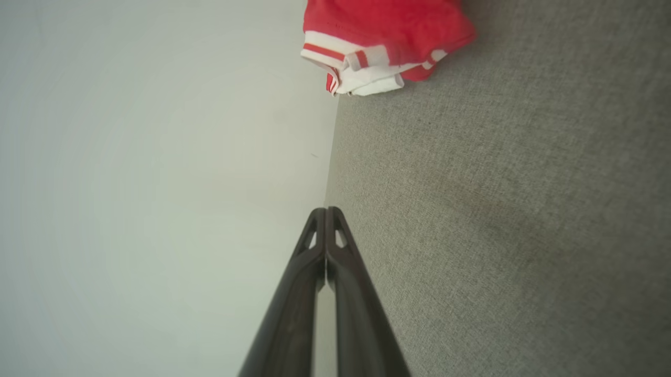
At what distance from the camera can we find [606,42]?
0.299 feet

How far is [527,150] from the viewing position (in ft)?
0.39

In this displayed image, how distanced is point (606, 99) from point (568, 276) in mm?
71

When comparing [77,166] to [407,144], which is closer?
[407,144]

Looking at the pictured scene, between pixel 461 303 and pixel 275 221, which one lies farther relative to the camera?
pixel 275 221

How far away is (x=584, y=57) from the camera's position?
0.323ft

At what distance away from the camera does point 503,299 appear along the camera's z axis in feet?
0.43

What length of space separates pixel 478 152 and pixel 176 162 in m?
0.53

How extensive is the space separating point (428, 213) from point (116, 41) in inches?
20.94

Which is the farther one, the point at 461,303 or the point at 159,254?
the point at 159,254

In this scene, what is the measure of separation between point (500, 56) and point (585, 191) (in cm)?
8.0

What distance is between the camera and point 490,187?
13.8 cm

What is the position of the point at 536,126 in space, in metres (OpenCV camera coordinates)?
(0.093, -0.028, 0.117)

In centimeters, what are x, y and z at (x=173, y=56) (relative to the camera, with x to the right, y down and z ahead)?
(-26.9, -22.0, 42.5)

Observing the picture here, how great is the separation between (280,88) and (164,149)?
248mm

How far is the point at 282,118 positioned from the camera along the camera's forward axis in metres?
0.52

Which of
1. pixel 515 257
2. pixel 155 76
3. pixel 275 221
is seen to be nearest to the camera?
pixel 515 257

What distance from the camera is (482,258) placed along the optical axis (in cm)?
14.2

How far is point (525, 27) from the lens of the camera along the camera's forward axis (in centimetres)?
12.1

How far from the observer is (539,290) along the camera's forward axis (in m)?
0.11

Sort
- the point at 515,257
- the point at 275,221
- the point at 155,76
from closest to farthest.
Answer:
the point at 515,257 < the point at 155,76 < the point at 275,221

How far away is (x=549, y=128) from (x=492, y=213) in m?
0.05

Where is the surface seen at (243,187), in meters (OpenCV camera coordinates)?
(-0.194, -0.001, 0.556)
